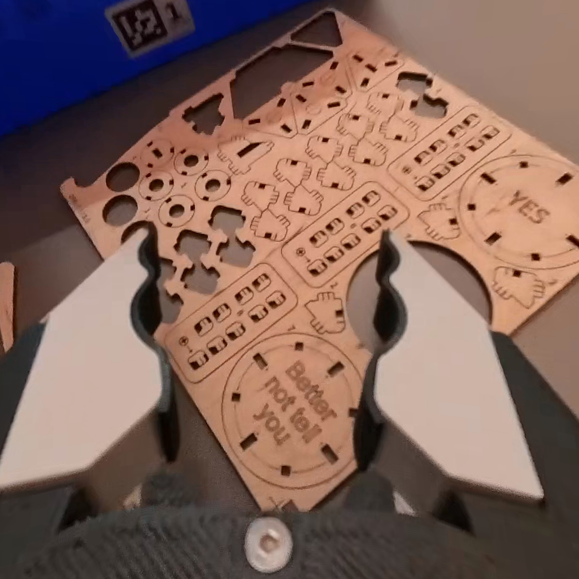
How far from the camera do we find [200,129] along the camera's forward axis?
20.8cm

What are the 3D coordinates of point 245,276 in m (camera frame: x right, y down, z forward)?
(-0.020, -0.006, 0.174)

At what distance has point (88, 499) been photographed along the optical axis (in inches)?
2.47

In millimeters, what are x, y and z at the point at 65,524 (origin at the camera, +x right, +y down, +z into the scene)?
(-31, 32, 57)

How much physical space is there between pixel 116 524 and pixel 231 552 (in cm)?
1.5

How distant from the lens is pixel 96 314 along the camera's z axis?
3.54 inches

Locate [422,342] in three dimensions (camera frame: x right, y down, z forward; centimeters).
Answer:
(2.7, 1.1, 8.7)

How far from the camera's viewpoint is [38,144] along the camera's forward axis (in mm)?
217

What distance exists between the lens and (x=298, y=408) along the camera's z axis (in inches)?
6.04

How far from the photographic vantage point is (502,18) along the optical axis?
8.26 inches

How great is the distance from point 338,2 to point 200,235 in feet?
0.541

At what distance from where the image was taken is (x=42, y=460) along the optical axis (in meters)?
0.063

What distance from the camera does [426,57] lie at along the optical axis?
207mm

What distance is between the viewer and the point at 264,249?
0.583ft
